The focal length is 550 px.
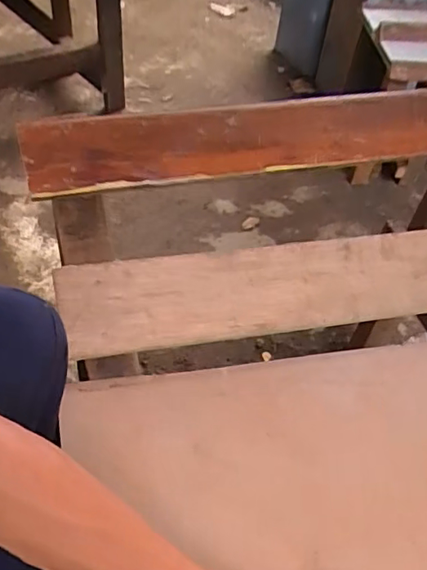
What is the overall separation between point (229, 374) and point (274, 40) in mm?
1851

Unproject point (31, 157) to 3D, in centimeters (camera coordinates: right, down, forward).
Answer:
(-19.7, -13.4, 60.4)

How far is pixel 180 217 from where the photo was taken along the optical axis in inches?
53.62

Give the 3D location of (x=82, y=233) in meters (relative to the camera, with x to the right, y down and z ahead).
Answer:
(-0.148, -0.055, 0.625)

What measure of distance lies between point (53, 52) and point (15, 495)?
140.4cm

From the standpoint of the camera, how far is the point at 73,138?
63.0 centimetres

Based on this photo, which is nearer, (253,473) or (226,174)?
(253,473)

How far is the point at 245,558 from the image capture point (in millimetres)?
486

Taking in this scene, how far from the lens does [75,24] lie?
214.3 cm

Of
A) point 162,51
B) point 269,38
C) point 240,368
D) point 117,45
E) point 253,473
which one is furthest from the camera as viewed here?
point 269,38

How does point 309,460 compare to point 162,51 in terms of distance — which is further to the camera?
point 162,51

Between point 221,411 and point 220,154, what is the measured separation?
0.30 meters

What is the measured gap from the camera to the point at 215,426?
57.9 cm

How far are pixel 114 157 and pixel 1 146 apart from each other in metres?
0.92

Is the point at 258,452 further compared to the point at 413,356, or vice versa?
the point at 413,356

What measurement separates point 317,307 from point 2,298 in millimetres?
353

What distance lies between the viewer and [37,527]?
330 millimetres

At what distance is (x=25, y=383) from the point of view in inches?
18.53

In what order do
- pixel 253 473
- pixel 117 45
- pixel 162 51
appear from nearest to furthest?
pixel 253 473 → pixel 117 45 → pixel 162 51

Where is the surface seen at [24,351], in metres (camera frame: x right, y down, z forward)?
(-0.167, 0.059, 0.472)

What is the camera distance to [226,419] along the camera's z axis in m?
0.59

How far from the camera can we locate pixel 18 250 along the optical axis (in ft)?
3.98

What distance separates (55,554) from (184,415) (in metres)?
0.25
